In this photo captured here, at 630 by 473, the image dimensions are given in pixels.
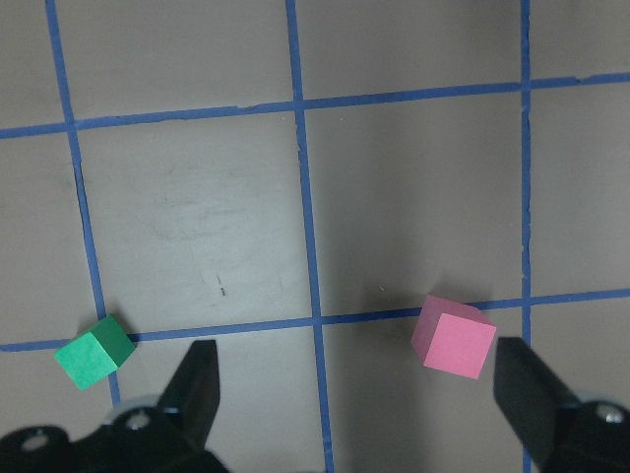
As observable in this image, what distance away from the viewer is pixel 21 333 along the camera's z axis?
0.52 m

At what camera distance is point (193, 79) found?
0.48 m

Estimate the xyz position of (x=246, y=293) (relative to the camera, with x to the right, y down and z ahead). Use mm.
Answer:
(-80, 62, 514)

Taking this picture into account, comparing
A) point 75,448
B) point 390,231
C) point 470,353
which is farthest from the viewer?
point 390,231

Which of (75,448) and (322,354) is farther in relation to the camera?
(322,354)

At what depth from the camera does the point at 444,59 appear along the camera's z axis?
476 millimetres

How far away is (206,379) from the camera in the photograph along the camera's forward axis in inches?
5.04

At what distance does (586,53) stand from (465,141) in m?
0.15

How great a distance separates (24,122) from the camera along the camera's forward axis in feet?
1.58

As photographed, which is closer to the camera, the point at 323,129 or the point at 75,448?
the point at 75,448

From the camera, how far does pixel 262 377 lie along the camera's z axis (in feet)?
1.74

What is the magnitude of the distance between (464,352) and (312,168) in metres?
0.25

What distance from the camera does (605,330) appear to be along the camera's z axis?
522 mm

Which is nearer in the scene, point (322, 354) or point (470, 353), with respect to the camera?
point (470, 353)

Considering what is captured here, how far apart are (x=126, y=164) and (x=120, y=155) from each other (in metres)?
0.01

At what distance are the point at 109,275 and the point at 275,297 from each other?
0.19 meters

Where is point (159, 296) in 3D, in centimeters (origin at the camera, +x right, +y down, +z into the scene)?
(-17.7, 6.5, 51.4)

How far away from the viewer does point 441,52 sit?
1.560 ft

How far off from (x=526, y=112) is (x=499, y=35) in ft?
0.28

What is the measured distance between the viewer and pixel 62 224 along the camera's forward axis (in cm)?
49.9

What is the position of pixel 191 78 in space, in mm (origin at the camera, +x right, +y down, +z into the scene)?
(-132, -167, 477)

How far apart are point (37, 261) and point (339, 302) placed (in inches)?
13.29

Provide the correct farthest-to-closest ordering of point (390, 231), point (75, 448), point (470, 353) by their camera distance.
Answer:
point (390, 231) > point (470, 353) > point (75, 448)
